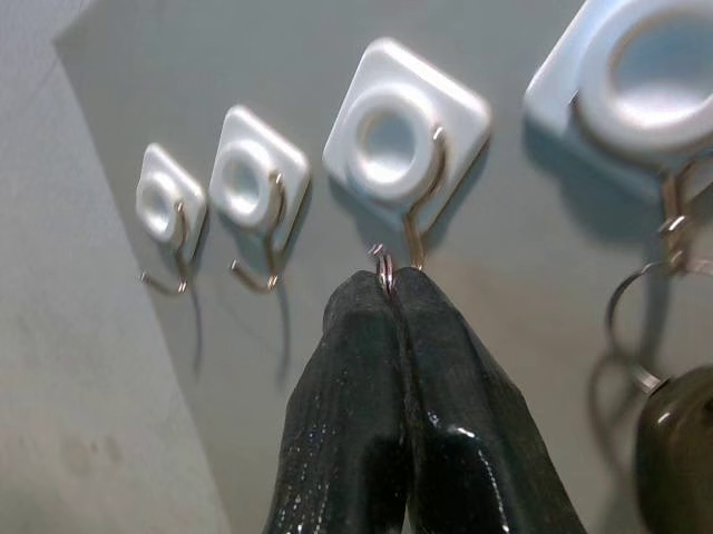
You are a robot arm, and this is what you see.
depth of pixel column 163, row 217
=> 207 millimeters
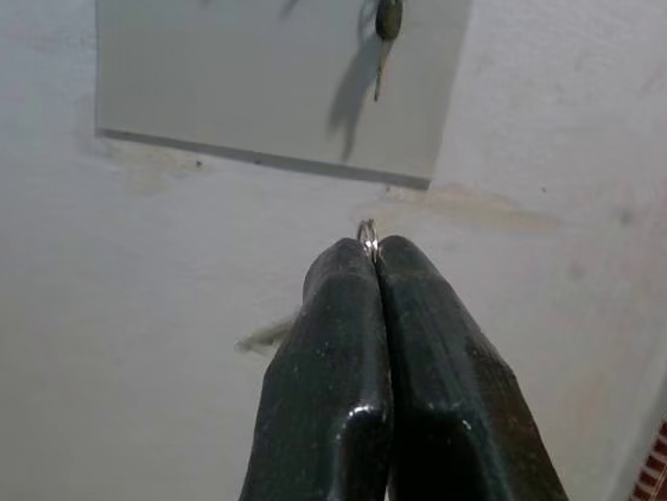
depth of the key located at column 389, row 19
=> 343 millimeters
